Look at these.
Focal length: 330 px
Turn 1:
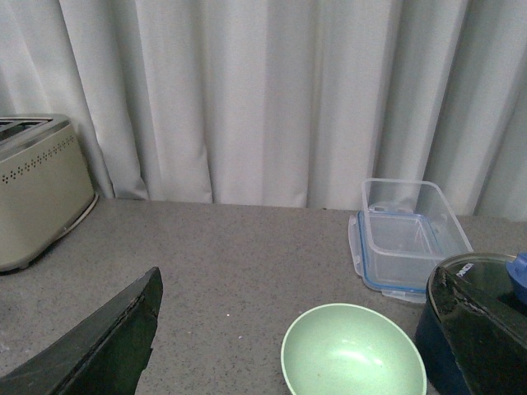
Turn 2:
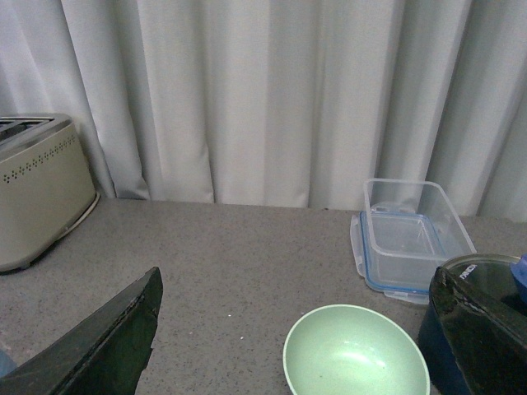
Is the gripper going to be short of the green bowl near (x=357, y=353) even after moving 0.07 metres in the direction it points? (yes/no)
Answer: yes
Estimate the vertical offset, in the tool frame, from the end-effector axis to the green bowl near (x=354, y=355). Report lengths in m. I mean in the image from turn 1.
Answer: down by 0.257 metres
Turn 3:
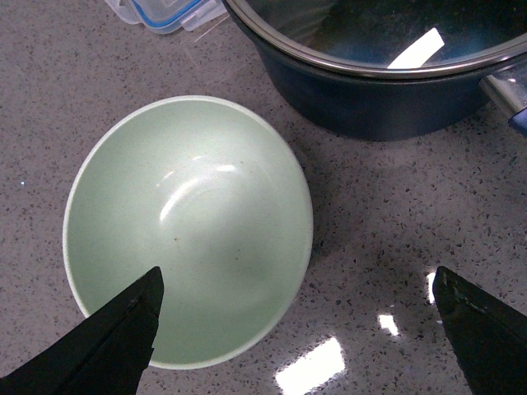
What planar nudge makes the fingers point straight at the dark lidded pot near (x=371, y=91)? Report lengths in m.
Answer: right by 0.034 metres, then up by 0.043 metres
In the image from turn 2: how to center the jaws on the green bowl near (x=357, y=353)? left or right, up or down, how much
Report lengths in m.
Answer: right by 0.094 metres, then down by 0.253 metres
